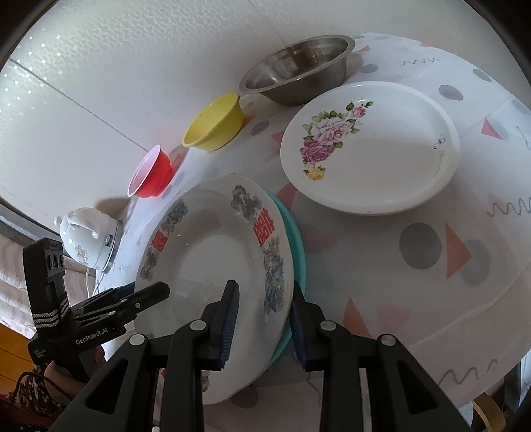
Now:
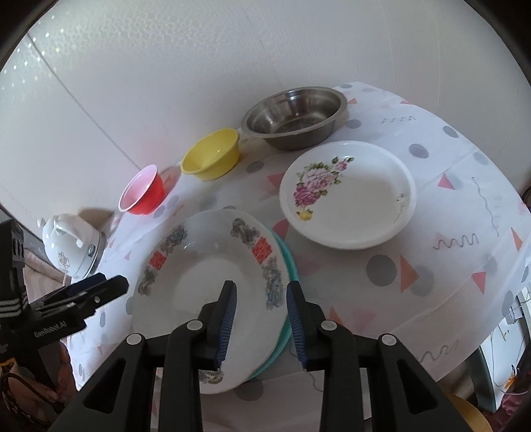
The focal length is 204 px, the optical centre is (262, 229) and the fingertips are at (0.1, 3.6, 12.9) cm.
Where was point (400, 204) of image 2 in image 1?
[439, 153]
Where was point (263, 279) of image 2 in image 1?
[263, 268]
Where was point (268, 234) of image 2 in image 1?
[271, 204]
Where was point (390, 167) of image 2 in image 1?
[420, 109]
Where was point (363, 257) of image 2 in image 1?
[394, 226]
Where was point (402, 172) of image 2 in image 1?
[437, 113]
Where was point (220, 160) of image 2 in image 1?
[220, 125]
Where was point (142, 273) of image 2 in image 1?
[144, 256]
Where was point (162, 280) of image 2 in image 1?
[164, 263]
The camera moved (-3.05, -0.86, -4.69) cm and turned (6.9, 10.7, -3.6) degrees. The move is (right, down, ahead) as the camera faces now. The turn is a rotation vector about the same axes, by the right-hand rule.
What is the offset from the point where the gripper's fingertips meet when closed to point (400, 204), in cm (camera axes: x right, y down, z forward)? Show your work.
Match in image 1: (439, 153)
Lens distortion: too large to triangulate
Estimated depth ≈ 17.3 cm
Right of the camera ≈ 14.1 cm
Down from the camera ≈ -2.5 cm
From the fingertips = (right, down, depth) − fingertips = (14.1, -2.5, 17.3) − (0.1, 3.6, 12.9) = (14.0, -6.1, 4.4) cm
Would closing now pinch that exact spot? no
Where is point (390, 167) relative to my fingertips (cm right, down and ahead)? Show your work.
Match in image 1: (420, 109)
Lens distortion: too large to triangulate
Estimated depth ≈ 19.0 cm
Right of the camera ≈ 14.4 cm
Down from the camera ≈ -6.9 cm
From the fingertips = (right, down, depth) − fingertips = (14.4, -6.9, 19.0) − (0.1, 3.6, 12.9) = (14.3, -10.5, 6.1) cm
Would closing now pinch that exact spot? no
